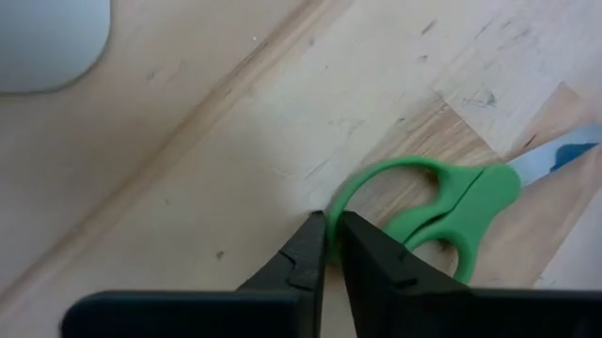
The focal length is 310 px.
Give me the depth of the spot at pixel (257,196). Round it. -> Approximately 10 cm.
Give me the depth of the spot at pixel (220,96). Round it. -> Approximately 10 cm.
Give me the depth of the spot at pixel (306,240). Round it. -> Approximately 8 cm.
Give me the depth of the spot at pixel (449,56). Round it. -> Approximately 12 cm.
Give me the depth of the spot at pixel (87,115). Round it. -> Approximately 10 cm.
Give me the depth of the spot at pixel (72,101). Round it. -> Approximately 10 cm.
